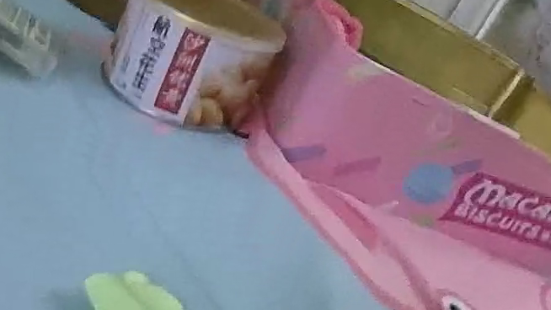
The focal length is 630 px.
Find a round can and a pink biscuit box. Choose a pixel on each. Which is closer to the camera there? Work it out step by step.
Round can: pixel (195, 54), depth ≈ 28.2 cm
Pink biscuit box: pixel (480, 161), depth ≈ 31.9 cm
Compare the depths: 28.2 < 31.9
Closer to the camera: round can
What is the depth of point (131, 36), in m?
0.288
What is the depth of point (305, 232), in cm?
27.3
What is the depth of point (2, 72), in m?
0.267
